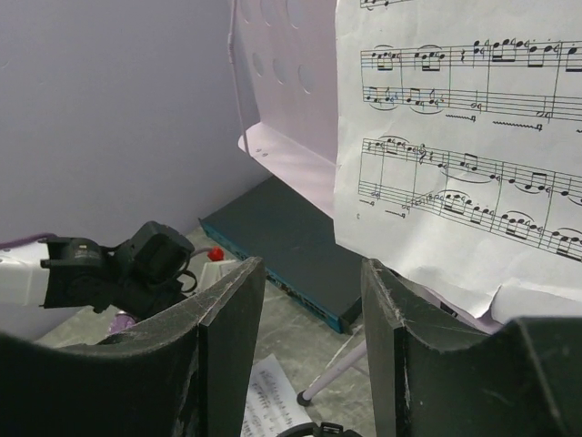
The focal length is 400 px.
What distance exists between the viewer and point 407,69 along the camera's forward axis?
6.29 inches

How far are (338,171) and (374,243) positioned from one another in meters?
0.043

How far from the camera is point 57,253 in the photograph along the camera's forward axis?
47.0 cm

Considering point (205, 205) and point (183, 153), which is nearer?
point (183, 153)

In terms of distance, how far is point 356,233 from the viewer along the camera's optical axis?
208 millimetres

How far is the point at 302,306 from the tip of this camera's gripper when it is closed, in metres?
0.611

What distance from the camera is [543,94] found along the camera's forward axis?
11.7 cm

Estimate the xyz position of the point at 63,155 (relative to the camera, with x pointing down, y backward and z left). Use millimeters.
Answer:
(-118, -771, 421)

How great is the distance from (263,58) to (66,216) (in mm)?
647

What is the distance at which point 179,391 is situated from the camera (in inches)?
2.67

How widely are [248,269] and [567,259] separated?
106 mm

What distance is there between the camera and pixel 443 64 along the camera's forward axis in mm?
145

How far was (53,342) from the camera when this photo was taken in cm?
81.0

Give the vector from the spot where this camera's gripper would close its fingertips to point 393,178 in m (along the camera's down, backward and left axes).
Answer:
(-0.037, -0.034, -0.040)

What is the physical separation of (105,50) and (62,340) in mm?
560

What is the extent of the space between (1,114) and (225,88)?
17.61 inches

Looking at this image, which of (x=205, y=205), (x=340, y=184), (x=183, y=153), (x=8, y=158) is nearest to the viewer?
(x=340, y=184)

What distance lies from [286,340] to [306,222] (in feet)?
0.877

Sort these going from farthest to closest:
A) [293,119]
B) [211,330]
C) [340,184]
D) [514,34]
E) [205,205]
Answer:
1. [205,205]
2. [293,119]
3. [340,184]
4. [514,34]
5. [211,330]

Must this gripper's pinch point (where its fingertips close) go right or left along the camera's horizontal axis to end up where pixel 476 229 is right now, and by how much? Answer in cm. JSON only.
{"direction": "right", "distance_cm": 6.5}

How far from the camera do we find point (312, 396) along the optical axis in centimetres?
57.6

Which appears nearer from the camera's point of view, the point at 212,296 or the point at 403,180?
the point at 212,296

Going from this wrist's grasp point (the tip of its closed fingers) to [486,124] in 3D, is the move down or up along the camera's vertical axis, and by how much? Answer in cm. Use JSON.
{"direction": "up", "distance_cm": 5.2}

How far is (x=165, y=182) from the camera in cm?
93.5

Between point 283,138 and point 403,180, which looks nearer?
point 403,180

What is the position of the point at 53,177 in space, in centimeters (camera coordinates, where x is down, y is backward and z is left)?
(-7.7, -76.9, 43.7)

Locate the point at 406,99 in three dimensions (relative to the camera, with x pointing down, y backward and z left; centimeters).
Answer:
(-5.1, -16.5, -5.0)
